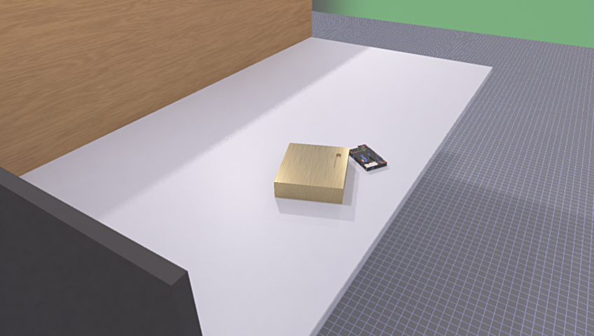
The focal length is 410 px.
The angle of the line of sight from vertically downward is 57 degrees.
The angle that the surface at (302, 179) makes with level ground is 0 degrees.
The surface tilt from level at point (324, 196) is 90 degrees.
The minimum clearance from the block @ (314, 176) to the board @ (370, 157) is 0.8 inches.
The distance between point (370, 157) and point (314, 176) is 9.4 inches.
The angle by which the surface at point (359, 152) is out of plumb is 90 degrees.
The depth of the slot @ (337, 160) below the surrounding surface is 0.2 inches.
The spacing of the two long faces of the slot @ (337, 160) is 0.6 inches.
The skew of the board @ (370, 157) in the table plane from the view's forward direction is 24 degrees.
